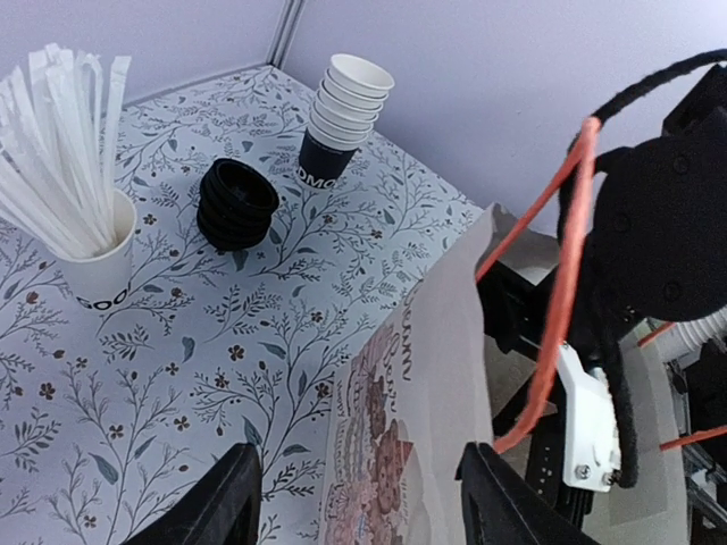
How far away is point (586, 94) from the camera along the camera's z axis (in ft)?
1.867

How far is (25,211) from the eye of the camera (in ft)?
0.649

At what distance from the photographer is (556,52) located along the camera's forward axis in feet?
1.824

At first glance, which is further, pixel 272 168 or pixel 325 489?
pixel 272 168

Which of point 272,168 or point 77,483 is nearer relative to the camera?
point 77,483

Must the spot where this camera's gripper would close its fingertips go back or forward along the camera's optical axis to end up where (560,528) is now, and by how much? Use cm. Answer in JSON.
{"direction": "back", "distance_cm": 4.2}

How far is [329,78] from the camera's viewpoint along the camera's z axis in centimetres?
43.3

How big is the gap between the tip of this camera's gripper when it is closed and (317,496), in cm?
27.5

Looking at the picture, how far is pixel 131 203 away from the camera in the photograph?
29.5 centimetres

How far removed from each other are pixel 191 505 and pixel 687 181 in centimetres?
14.8

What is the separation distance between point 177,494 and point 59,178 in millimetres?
272

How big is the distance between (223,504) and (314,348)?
34.6 centimetres

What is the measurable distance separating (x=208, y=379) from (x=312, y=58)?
0.737 meters

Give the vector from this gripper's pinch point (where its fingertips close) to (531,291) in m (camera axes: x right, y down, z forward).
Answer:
(0.094, -0.038, 0.107)

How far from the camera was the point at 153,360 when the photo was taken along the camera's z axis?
330 millimetres

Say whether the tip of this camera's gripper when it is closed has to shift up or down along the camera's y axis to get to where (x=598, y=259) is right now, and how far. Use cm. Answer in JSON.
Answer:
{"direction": "up", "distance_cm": 5.4}

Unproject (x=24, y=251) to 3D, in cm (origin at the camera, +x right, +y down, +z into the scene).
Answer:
(-37.8, -1.7, 32.2)

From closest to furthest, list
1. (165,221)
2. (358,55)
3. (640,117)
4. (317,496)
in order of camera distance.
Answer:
(317,496)
(165,221)
(640,117)
(358,55)

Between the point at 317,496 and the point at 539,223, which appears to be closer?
the point at 317,496

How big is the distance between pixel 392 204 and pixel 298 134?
20.8 cm

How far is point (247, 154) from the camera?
0.561 meters

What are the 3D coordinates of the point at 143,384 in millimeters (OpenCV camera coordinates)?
(-202, 110, 312)

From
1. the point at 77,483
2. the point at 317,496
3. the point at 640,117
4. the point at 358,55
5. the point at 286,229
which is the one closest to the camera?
the point at 77,483

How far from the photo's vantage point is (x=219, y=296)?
40.2 centimetres

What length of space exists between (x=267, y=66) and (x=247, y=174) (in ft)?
1.555

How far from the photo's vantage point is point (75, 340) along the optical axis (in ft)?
0.993

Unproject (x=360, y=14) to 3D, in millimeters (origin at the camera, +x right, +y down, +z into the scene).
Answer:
(1, -521, 683)
